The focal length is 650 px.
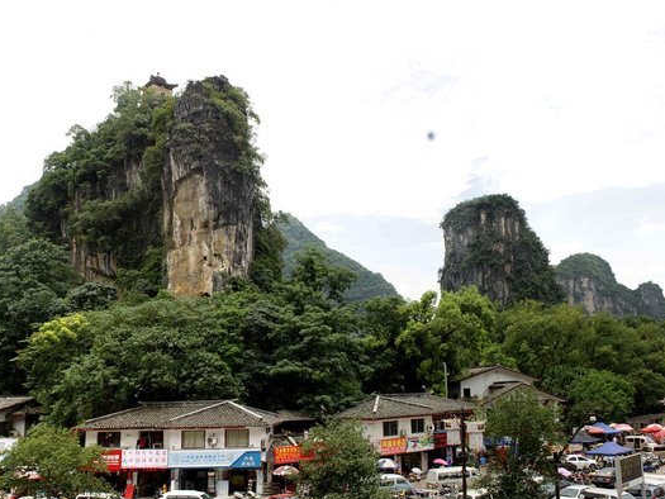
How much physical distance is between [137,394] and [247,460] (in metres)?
8.62

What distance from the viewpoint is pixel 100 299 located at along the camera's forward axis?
172ft

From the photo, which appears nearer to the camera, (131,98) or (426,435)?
(426,435)

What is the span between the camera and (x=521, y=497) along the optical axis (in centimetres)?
1872

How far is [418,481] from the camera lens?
111 ft

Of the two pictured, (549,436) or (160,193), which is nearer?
(549,436)

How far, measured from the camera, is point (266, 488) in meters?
32.7

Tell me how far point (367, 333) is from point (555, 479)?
98.3ft

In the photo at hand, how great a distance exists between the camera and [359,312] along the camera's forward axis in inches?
2403

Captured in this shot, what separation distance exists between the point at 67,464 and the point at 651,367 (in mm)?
50342

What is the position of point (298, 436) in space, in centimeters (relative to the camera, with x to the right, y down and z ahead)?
(-185, 1043, 3693)

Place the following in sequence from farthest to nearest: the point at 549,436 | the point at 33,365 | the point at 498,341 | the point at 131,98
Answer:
the point at 131,98 > the point at 498,341 > the point at 33,365 > the point at 549,436

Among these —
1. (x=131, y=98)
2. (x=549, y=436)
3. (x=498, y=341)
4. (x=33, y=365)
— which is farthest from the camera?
(x=131, y=98)

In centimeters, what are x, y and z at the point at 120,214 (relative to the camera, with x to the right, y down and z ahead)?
(-1961, -326, 6347)

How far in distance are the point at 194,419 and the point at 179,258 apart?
2405 centimetres

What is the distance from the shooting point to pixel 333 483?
18121 millimetres

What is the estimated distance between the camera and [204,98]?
57.6 m

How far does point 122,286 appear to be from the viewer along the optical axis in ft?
194

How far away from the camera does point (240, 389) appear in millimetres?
37991

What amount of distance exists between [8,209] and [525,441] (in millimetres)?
67015

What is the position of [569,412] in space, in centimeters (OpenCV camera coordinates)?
(1632, 1125, 4371)

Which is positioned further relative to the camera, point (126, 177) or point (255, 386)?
point (126, 177)

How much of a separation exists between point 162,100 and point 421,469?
48.2 meters
